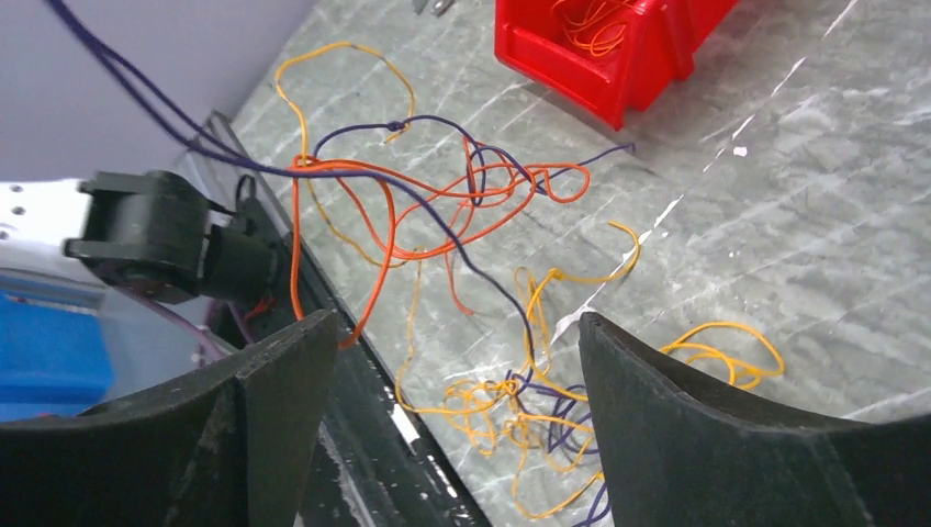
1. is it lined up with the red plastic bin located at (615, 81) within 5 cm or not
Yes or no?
no
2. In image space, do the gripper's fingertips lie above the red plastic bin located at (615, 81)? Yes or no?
no
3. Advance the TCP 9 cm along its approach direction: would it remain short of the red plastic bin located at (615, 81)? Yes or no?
yes
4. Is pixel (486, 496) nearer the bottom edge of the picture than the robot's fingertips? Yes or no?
yes
